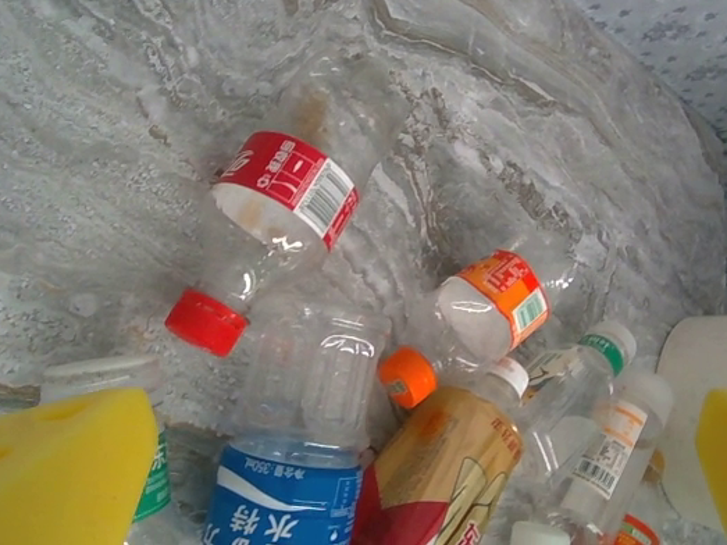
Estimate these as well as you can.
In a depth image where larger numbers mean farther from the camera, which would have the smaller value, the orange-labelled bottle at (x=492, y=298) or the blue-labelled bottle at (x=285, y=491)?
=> the blue-labelled bottle
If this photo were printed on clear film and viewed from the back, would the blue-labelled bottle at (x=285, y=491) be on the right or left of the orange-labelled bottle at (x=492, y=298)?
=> right
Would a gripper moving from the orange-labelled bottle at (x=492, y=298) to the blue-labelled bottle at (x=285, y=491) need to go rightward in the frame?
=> no
